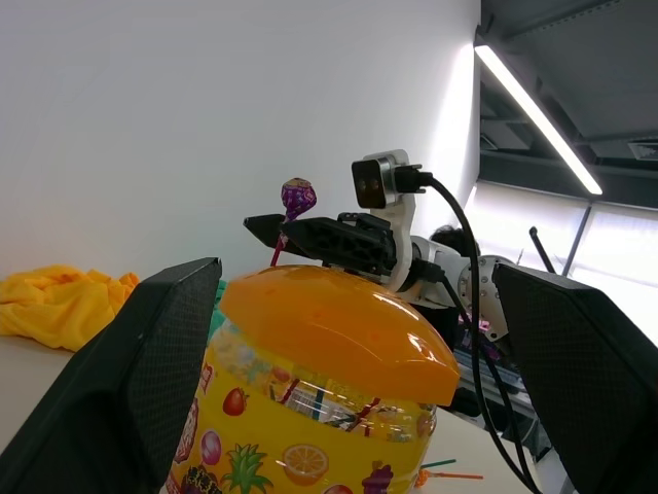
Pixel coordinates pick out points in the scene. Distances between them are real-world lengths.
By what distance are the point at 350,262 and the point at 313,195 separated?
53 mm

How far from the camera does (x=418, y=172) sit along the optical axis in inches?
12.06

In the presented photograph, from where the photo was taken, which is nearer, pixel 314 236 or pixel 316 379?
pixel 316 379

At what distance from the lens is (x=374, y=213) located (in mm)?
329

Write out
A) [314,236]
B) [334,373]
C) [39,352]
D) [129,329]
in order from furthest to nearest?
[39,352] → [314,236] → [334,373] → [129,329]

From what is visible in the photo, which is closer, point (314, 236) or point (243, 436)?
point (243, 436)

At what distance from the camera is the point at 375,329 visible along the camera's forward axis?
18.9 cm

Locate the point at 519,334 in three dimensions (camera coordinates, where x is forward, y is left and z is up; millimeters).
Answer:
(90, -43, -19)

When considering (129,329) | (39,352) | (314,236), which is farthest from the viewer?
(39,352)

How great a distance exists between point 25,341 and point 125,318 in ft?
1.85

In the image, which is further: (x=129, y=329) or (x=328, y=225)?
(x=328, y=225)

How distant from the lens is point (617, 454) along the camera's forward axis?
0.205ft

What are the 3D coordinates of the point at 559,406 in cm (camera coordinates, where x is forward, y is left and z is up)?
(7.4, -4.3, -2.9)

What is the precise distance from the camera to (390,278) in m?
0.31

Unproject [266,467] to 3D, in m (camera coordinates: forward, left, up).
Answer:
(0.182, 0.026, -0.099)

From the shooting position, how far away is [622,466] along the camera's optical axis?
0.203ft

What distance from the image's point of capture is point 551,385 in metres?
0.08

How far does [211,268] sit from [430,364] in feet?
0.43

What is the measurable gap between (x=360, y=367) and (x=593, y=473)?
0.12 meters

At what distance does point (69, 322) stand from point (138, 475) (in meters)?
0.56

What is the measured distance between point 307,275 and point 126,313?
0.510 ft

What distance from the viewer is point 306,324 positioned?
0.612 ft

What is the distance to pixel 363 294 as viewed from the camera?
0.21 m
